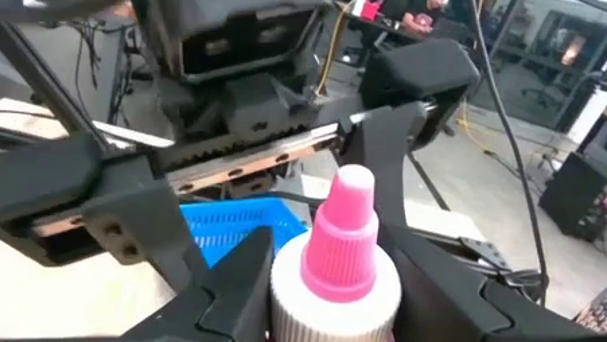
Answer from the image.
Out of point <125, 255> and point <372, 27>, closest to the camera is point <125, 255>.
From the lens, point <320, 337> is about 8.0 cm away.
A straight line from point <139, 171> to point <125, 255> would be 3.8 cm long.
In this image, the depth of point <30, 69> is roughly 41.7 cm.
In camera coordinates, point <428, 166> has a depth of 345.2 cm.
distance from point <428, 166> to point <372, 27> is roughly 136.2 cm
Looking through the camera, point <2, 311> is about 33.3 cm away.
